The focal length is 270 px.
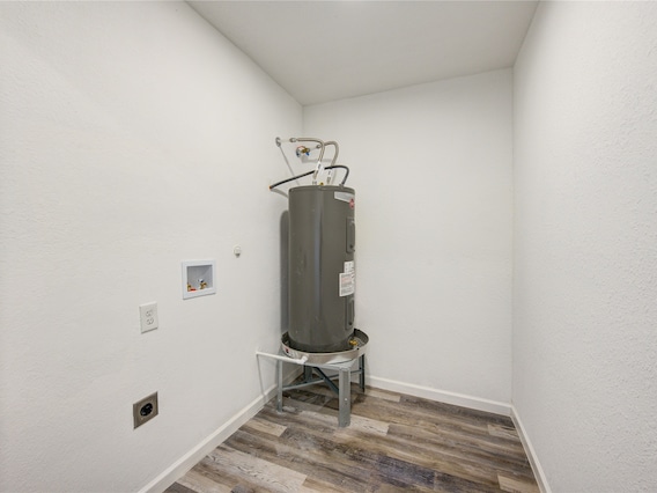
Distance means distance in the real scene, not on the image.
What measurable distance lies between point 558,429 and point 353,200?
154cm

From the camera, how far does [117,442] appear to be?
1096mm

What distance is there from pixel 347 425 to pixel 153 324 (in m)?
1.33

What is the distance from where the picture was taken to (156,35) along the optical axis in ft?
4.07

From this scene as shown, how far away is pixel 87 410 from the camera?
3.29ft

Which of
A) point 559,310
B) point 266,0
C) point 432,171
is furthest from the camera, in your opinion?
point 432,171

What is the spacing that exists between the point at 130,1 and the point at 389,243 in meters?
1.96

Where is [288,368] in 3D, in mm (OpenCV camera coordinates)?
(-331, 1000, 2233)

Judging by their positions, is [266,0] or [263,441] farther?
[263,441]

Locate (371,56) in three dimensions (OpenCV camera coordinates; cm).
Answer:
(28, -122, 176)

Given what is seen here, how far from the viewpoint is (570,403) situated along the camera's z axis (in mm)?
1023

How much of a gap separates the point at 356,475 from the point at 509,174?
2.04 metres

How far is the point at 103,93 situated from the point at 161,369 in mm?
1198

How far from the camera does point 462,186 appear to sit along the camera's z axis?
78.0 inches

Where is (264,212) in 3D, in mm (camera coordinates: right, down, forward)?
(-470, -249, 1976)

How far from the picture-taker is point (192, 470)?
4.60 ft

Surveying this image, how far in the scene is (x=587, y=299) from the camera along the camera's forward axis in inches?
36.0

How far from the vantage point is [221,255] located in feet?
5.28

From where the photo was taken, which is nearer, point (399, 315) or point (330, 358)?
point (330, 358)

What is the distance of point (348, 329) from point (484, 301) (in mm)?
972

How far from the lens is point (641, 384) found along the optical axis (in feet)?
2.21

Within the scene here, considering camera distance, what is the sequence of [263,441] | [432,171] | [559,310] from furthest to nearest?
[432,171] > [263,441] > [559,310]
